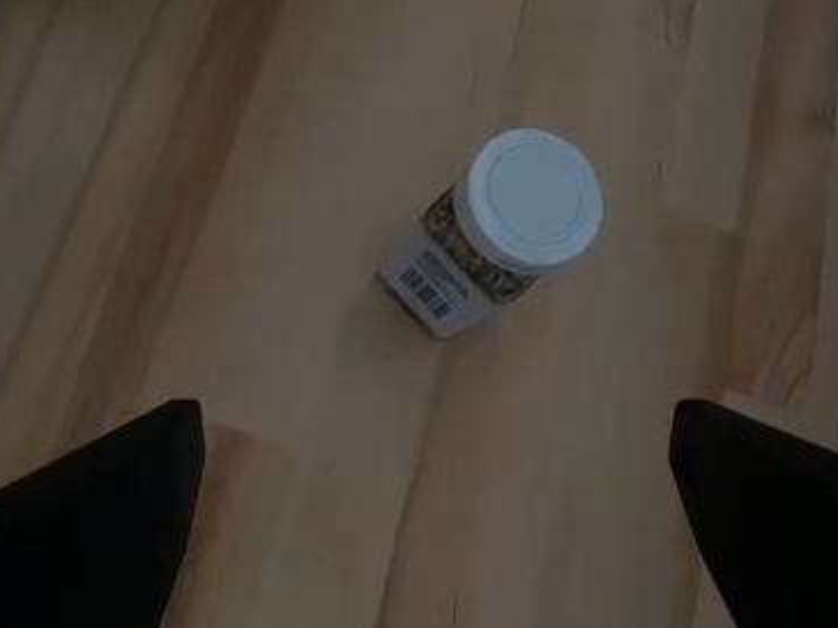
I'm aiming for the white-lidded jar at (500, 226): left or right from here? From what I can see, right.
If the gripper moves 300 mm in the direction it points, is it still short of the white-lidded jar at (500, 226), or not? no
